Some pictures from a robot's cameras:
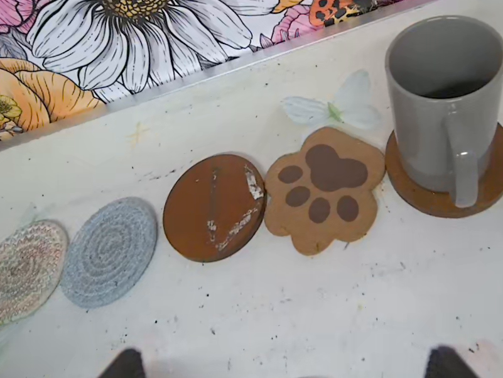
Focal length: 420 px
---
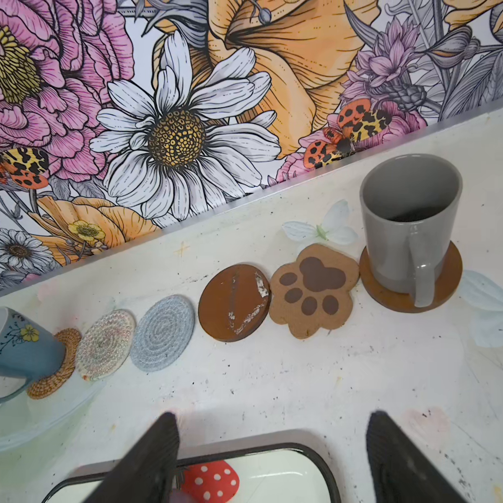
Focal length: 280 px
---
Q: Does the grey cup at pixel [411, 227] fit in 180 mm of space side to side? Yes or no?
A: yes
